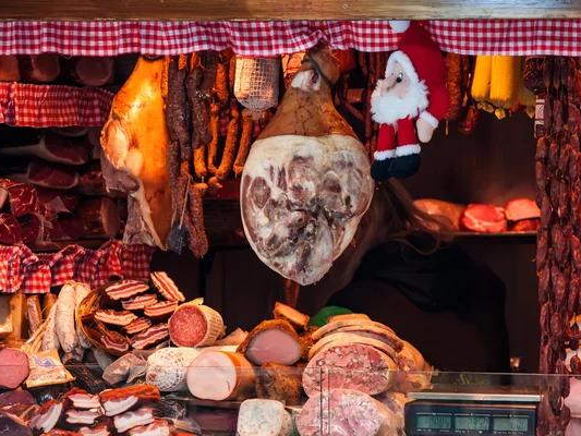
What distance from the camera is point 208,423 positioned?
4867 mm

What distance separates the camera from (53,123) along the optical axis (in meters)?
7.74

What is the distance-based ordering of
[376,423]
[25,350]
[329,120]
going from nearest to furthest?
[376,423] < [329,120] < [25,350]

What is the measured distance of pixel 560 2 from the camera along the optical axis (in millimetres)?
4764

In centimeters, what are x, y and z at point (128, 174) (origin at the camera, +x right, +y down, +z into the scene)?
(-98, -26, 623)

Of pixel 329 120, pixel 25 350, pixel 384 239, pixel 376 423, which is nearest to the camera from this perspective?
pixel 376 423

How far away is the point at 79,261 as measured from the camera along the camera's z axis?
8162 millimetres

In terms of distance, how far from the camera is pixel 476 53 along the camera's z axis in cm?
519

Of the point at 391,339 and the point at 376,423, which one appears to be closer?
the point at 376,423

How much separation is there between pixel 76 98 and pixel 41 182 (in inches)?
27.7

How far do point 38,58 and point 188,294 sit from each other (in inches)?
93.1

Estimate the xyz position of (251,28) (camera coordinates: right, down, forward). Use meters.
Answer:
(-0.20, -0.96, 5.26)

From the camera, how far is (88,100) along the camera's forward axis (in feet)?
26.3

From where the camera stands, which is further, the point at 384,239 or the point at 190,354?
the point at 384,239

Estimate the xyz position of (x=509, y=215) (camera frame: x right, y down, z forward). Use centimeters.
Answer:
(181, -2, 861)

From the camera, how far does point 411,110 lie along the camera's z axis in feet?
17.1

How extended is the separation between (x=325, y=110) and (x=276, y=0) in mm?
891

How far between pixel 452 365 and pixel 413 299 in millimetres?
619

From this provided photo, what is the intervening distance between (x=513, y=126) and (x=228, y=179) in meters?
2.53

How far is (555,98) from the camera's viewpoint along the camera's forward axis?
214 inches

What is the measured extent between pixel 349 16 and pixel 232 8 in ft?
1.84

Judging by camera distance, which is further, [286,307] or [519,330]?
[519,330]

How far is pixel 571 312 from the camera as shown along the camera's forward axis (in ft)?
17.6
